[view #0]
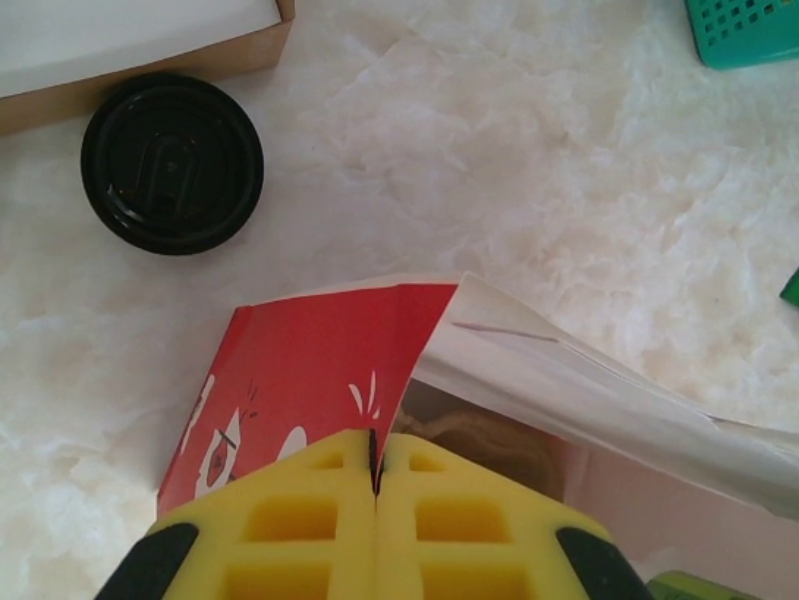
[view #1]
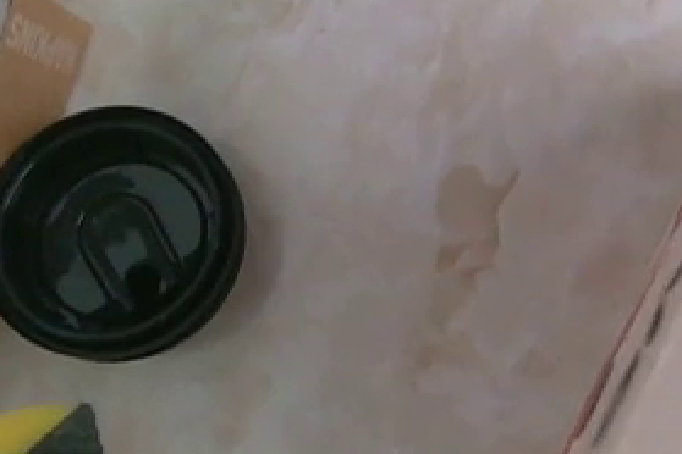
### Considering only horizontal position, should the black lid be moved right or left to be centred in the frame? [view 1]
Right

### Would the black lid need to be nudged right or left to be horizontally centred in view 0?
Right

